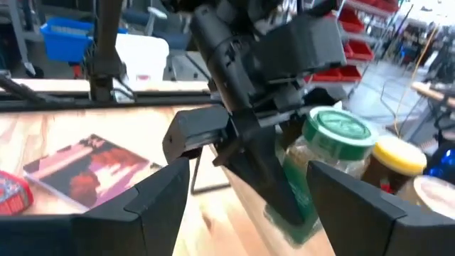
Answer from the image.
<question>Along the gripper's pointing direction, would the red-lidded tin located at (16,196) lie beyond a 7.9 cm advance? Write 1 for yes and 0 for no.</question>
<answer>1</answer>
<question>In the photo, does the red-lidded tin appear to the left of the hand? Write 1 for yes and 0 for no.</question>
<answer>1</answer>
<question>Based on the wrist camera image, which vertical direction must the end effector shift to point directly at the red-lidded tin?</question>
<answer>down</answer>
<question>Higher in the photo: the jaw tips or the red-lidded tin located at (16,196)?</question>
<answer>the jaw tips</answer>
